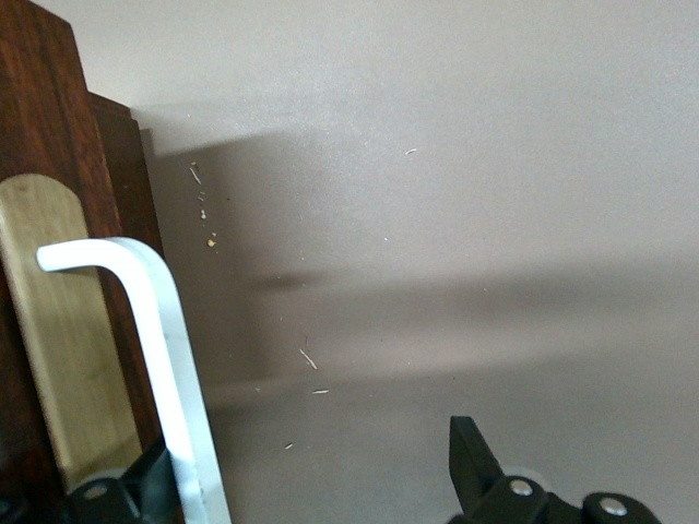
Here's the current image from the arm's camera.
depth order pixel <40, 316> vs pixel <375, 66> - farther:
pixel <375, 66>
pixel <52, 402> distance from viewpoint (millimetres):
121
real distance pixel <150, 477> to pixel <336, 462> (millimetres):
198
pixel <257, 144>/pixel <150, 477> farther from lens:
pixel <257, 144>
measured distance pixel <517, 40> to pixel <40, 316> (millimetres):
264
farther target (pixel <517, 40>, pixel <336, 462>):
pixel <336, 462>
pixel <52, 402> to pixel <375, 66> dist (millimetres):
230
